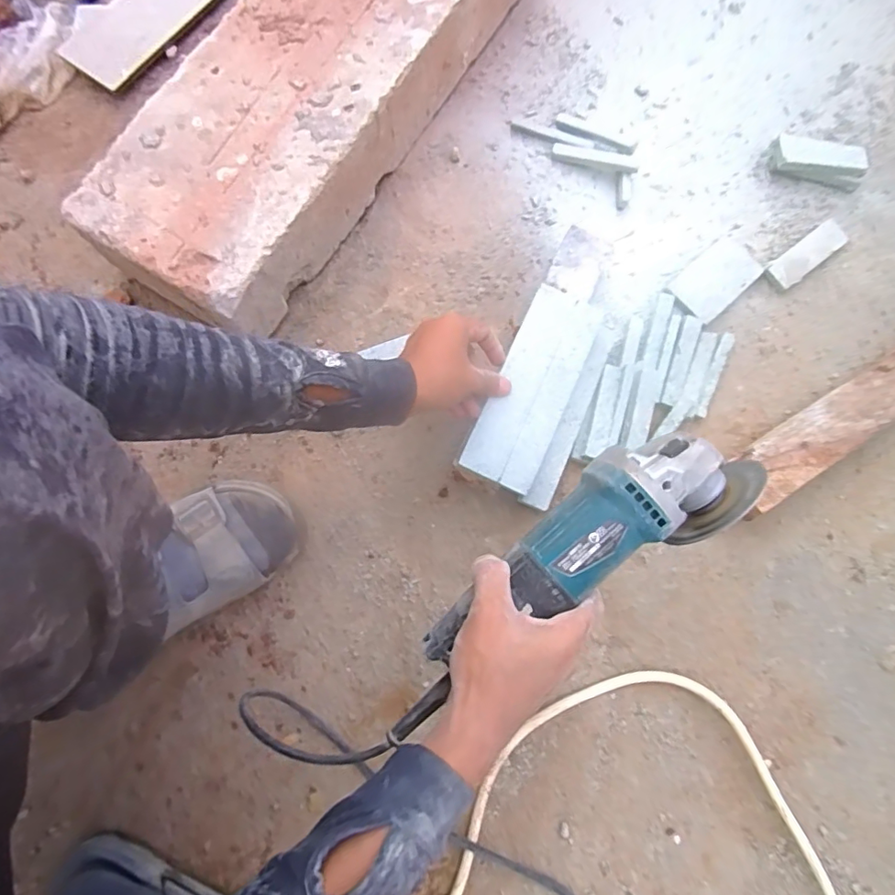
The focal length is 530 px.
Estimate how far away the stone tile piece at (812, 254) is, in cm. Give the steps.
Opposite edges: (772, 282), (842, 228)
Real size: about 9.8 cm
Apparent size = sqrt((842 - 772)^2 + (282 - 228)^2) = 88 px
Depth = focal length * real size / apparent size = 530 * 9.8 / 88 = 59.0 cm
